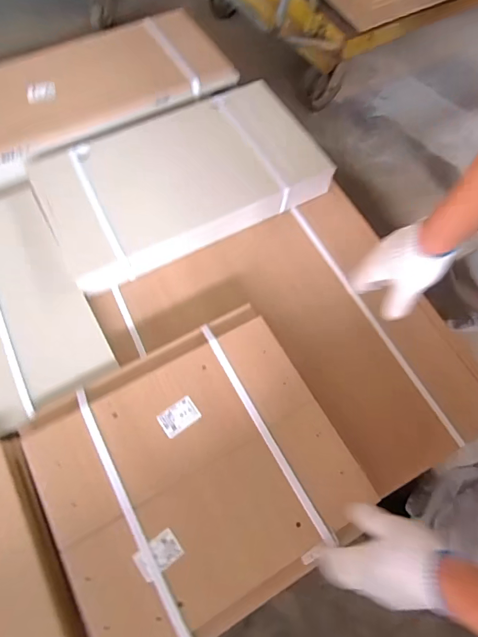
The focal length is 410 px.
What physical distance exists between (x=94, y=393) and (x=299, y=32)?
1.181 meters

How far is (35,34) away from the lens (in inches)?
63.22

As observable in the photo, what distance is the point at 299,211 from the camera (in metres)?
0.904

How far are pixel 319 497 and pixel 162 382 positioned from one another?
0.299 meters

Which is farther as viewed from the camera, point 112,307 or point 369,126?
point 369,126

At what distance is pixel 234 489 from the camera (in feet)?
2.045

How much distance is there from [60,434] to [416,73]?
66.06 inches

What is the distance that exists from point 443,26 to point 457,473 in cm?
150.4

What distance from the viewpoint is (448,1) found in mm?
1197

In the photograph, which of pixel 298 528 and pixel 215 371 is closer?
pixel 298 528

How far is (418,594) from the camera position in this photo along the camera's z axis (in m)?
0.436

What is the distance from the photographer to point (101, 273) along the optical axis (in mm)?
753

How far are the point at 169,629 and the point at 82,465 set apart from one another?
25.2 centimetres

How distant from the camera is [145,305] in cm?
81.1

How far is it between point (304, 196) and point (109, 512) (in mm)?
708

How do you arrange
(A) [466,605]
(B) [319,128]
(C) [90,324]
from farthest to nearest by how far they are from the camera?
(B) [319,128], (C) [90,324], (A) [466,605]

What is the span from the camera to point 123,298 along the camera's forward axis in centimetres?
81.3

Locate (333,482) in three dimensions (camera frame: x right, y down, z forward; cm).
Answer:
(14.3, 24.6, 61.6)

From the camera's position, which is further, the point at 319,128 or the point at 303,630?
the point at 319,128

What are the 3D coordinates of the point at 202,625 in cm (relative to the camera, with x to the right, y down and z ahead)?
(-4.9, 41.1, 54.9)

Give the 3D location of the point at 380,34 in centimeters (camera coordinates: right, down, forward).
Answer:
(41.6, -83.7, 120.5)

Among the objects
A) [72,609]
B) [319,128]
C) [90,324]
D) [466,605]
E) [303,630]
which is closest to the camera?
[466,605]

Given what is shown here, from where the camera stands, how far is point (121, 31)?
101.3cm
